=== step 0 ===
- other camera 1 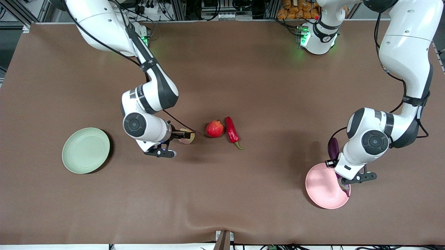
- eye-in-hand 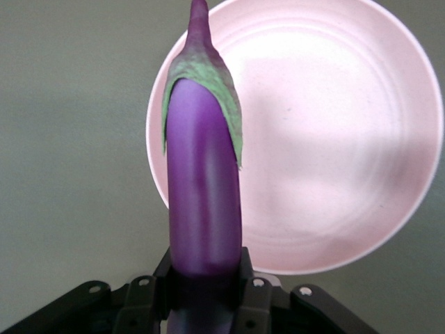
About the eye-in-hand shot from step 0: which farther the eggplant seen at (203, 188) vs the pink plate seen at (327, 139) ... the pink plate
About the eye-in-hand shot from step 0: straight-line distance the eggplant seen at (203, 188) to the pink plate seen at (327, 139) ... 12.9 cm
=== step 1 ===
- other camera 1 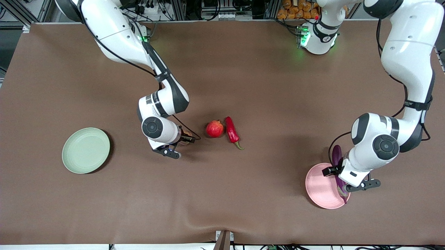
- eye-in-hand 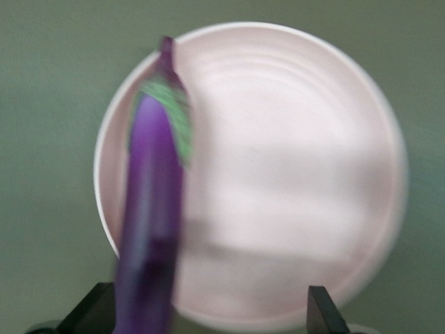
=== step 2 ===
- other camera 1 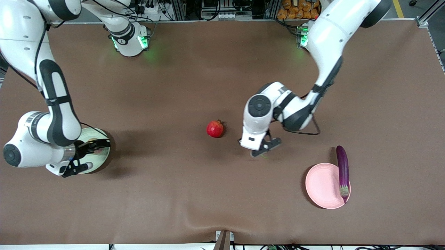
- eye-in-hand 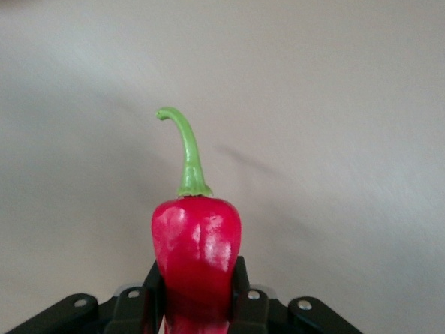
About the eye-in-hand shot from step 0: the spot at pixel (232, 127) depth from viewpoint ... 10.5 cm
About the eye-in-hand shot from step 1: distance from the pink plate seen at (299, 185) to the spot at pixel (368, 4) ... 13.4 cm
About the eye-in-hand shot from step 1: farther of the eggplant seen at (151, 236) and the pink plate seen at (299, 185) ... the pink plate
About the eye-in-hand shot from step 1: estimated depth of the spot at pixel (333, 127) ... 22.4 cm
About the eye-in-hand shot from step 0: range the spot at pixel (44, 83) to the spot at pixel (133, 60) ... 8.6 cm
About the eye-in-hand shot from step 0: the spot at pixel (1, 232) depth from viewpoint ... 25.9 cm
